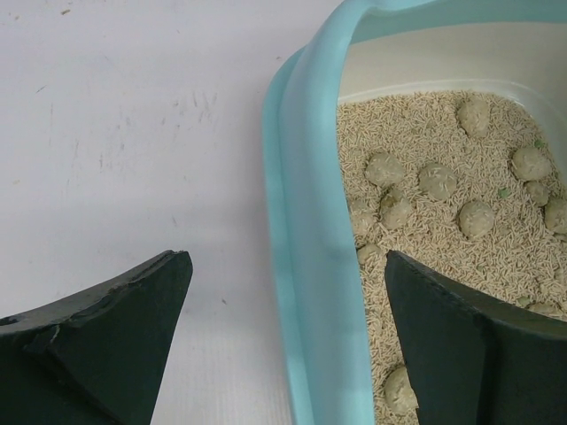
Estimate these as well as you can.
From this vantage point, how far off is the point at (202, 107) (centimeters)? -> Somewhere near 35.4cm.
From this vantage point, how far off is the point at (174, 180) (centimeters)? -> Somewhere near 34.2cm.
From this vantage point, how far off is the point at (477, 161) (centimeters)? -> Somewhere near 34.3cm.
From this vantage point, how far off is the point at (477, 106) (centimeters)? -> Somewhere near 34.0cm.
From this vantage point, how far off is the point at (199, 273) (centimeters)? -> Somewhere near 33.0cm.
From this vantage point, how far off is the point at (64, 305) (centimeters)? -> Somewhere near 8.7cm.
